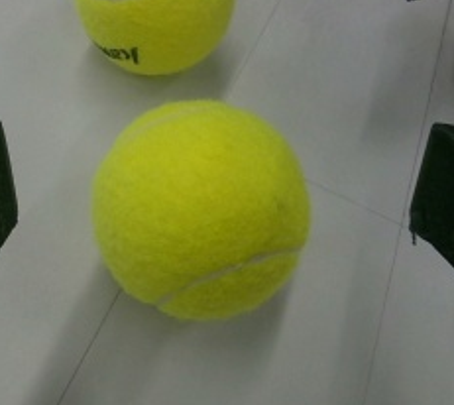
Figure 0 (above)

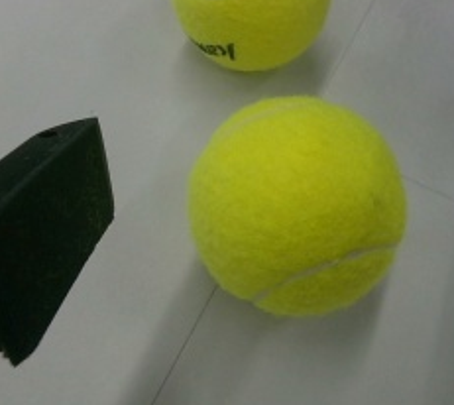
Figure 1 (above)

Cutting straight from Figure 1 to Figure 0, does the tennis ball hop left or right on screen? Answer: left
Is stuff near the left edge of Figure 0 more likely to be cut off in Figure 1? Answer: no
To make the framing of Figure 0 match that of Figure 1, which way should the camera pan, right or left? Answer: left
